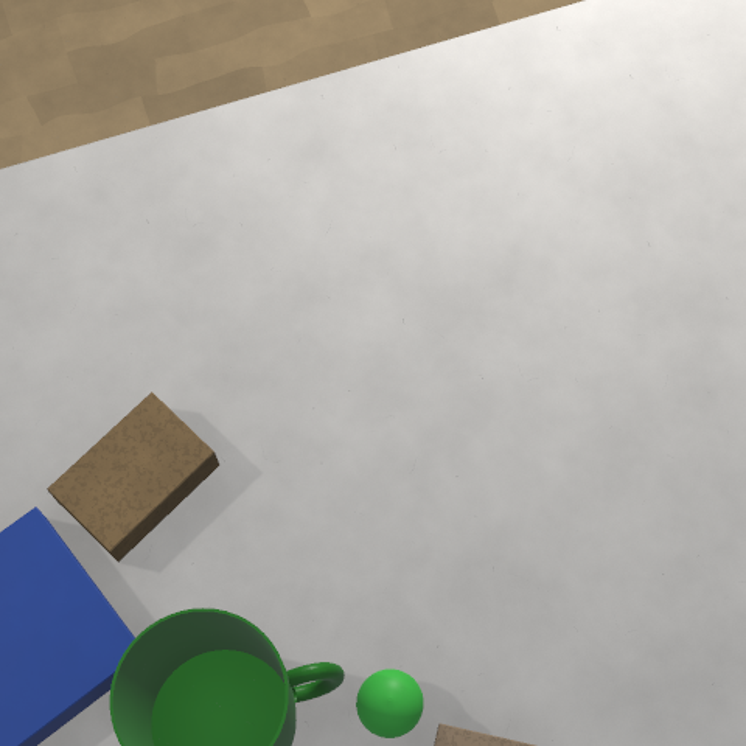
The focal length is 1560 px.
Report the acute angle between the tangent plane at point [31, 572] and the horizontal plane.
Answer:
0°
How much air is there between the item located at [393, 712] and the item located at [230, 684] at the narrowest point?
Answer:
0.7 inches
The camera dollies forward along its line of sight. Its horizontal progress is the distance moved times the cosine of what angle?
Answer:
71°
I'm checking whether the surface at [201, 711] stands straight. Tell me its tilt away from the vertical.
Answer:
90°
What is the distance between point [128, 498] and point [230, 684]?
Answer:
5.4 inches
